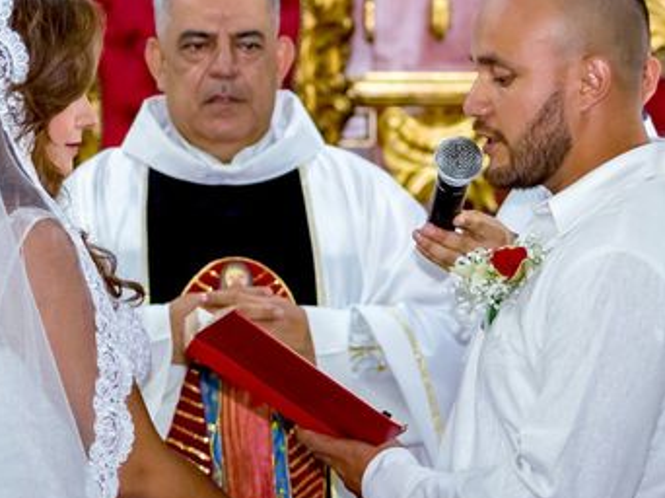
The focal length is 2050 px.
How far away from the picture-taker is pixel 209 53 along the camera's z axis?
455 centimetres

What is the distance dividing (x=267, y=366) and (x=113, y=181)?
4.50ft

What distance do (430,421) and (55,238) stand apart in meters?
1.60

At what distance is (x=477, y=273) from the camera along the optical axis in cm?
299

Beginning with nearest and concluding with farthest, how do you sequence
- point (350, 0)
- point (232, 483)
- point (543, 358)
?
point (543, 358), point (232, 483), point (350, 0)

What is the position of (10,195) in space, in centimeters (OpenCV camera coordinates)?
(-47, -8, 298)

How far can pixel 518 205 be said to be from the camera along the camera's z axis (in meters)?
4.83

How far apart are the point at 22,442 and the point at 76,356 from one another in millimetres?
154

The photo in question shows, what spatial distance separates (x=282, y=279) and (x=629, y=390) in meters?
2.06

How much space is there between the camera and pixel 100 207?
4759 mm

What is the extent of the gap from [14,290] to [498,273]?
70cm

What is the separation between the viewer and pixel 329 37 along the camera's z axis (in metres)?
7.07

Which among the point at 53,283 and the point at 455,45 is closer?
the point at 53,283

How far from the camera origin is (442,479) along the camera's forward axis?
9.63 feet

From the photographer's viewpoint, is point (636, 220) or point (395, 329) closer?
point (636, 220)

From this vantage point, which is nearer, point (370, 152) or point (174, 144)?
point (174, 144)

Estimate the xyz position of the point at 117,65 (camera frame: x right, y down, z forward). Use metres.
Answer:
(-0.71, -0.61, 6.71)

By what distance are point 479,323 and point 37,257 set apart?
0.70 meters

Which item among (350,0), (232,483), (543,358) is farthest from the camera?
(350,0)

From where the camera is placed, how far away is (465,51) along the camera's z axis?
7.13m

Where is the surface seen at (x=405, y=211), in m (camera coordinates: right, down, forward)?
(0.17, -0.09, 4.76)

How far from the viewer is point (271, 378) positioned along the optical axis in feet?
11.7

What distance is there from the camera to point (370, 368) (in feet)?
14.5
